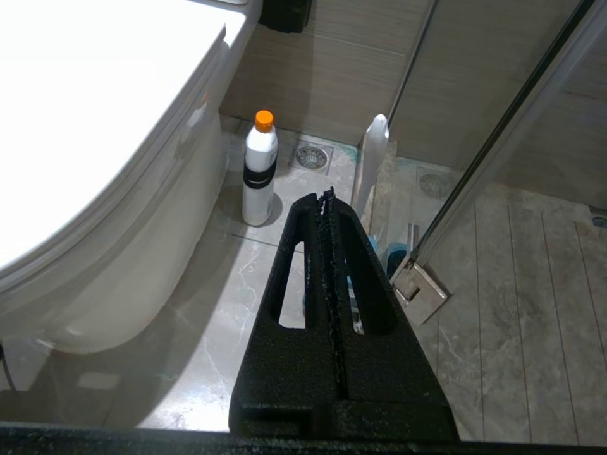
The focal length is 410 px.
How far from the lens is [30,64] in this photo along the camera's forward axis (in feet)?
1.401

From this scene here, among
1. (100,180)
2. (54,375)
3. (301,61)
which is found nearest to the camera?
(100,180)

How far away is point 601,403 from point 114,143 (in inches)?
32.72

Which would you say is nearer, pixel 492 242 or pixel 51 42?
pixel 51 42

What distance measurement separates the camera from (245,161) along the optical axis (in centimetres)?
66.6

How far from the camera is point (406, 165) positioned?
0.913 m

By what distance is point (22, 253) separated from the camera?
0.307 metres

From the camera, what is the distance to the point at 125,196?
14.51 inches

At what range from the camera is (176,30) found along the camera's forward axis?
48.2 centimetres

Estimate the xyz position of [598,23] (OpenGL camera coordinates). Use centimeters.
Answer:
(19.1, 13.2, -27.1)

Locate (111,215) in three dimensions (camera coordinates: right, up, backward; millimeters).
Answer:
(-176, 12, -360)

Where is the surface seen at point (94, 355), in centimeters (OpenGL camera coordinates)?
(-31.3, -19.1, -58.5)

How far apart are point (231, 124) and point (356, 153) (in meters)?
0.294

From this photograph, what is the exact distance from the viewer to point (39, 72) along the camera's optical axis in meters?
0.425

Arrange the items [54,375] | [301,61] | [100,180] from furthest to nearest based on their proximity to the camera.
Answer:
[301,61] > [54,375] > [100,180]

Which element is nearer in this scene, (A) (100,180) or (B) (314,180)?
(A) (100,180)

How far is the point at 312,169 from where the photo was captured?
87.8cm

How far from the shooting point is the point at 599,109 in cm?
76.8

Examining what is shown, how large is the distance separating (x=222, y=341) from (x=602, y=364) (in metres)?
0.655

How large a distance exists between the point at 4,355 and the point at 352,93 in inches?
29.91

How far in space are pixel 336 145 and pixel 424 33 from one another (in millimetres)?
295

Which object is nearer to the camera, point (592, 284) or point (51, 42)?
point (51, 42)

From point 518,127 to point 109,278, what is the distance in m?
0.446
